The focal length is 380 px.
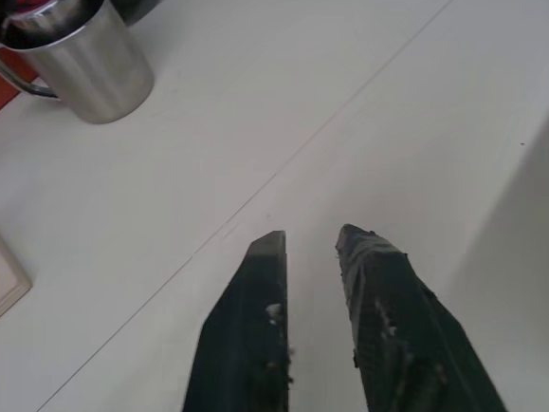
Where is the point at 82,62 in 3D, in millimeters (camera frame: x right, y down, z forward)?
(-157, -117, 308)

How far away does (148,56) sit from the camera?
1.282 ft

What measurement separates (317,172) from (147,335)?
154mm

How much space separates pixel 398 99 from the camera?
0.28 m

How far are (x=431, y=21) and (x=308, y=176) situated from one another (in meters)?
0.18

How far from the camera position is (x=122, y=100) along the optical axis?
34.3 cm

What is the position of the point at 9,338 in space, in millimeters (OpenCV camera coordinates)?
(-181, 91, 258)

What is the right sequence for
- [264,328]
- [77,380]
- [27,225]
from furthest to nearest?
[27,225]
[77,380]
[264,328]

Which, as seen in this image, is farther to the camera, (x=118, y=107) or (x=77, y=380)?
(x=118, y=107)

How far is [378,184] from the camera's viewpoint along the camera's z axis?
0.805ft

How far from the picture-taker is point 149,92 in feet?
1.18

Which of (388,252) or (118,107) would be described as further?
(118,107)

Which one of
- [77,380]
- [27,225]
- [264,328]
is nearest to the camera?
[264,328]

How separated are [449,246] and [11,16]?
351mm

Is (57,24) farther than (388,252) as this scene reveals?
Yes

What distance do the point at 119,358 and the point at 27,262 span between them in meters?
0.12

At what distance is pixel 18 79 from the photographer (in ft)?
1.05

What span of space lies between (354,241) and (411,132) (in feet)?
0.66

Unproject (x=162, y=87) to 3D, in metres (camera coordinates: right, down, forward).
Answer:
(-0.106, -0.113, 0.360)

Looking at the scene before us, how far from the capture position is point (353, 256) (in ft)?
0.26

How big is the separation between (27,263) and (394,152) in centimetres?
28.5

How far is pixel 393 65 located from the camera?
11.75 inches

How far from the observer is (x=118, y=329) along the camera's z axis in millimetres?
240
